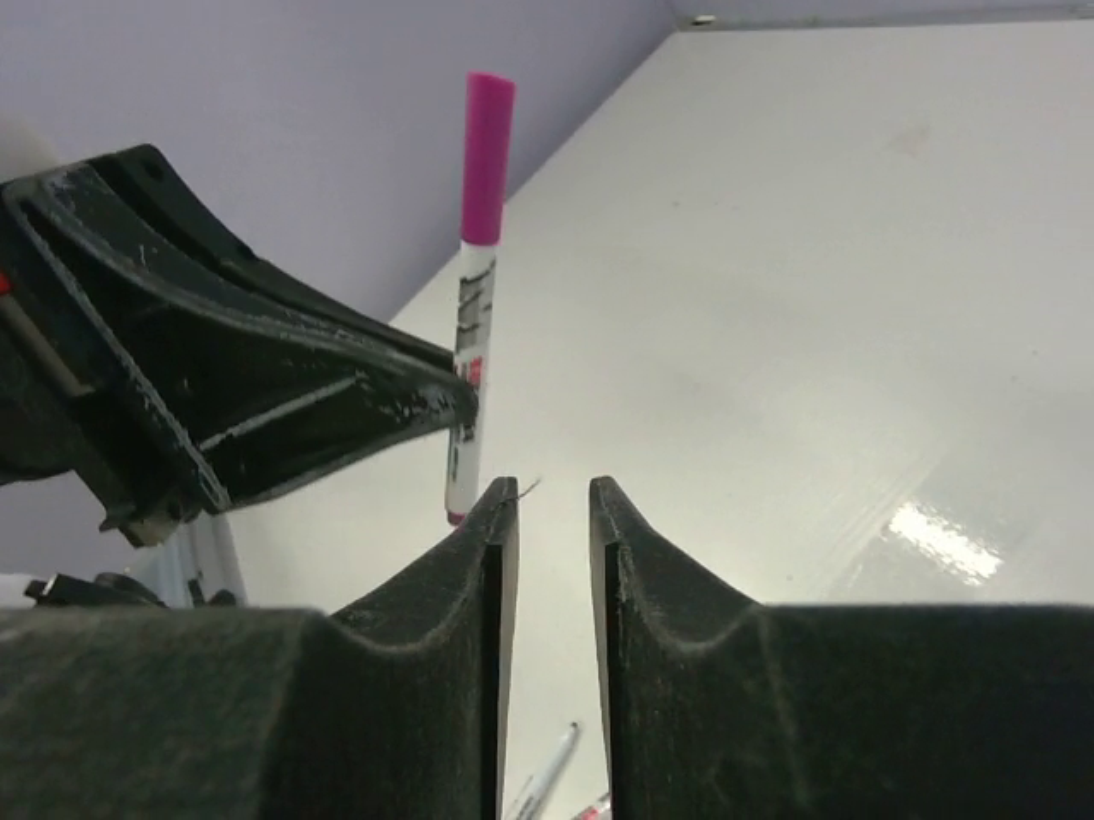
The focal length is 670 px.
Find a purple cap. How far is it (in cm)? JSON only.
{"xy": [491, 93], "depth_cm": 15.7}
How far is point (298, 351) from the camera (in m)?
0.184
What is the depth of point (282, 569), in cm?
56.9
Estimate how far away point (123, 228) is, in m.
0.168
